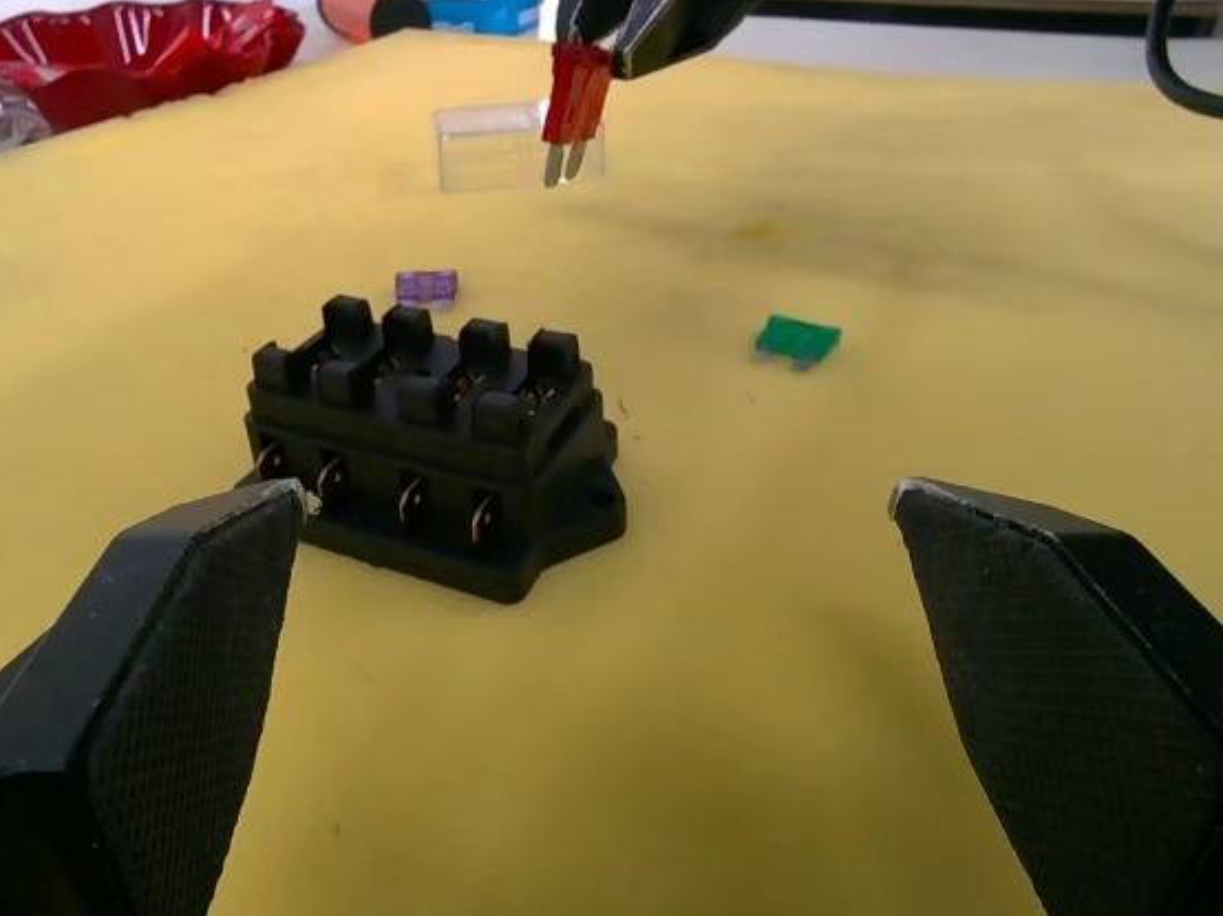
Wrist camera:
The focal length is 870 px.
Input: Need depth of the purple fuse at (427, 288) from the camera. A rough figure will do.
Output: 26 centimetres
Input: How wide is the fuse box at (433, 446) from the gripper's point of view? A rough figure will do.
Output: 5 centimetres
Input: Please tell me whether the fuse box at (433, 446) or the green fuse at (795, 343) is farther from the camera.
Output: the green fuse
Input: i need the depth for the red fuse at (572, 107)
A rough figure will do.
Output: 13 centimetres
